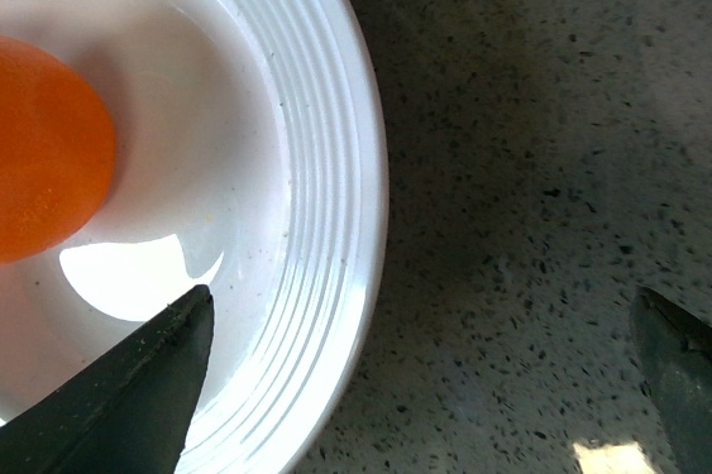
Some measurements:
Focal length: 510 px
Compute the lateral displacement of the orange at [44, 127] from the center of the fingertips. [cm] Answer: For the orange at [44, 127]: 10.5 cm to the left.
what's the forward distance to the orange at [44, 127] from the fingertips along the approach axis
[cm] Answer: The orange at [44, 127]: 5.7 cm.
